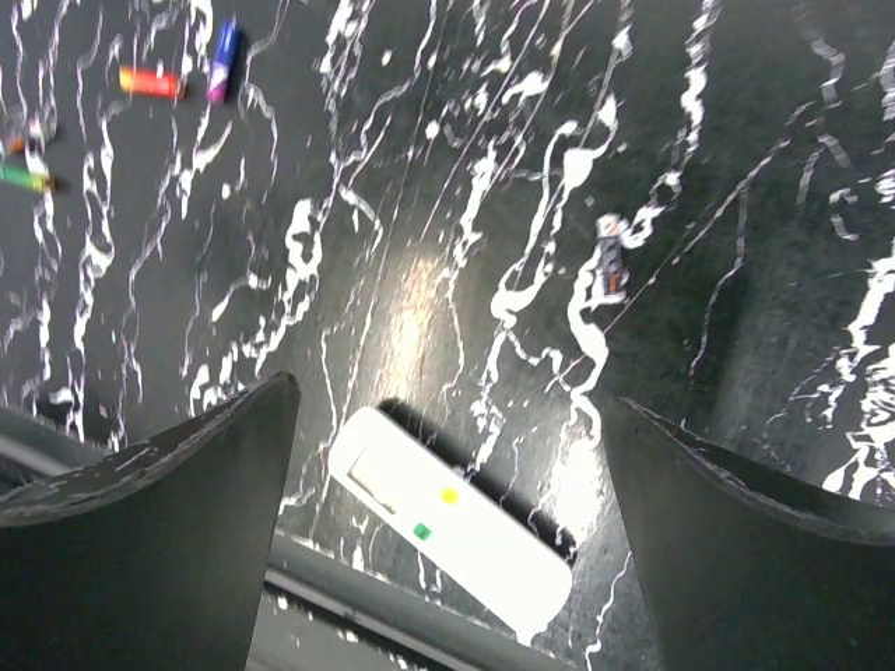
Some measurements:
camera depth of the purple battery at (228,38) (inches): 12.5
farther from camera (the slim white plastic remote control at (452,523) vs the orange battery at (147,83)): orange battery
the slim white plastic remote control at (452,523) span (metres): 0.148
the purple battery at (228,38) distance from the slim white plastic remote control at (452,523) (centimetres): 30.4
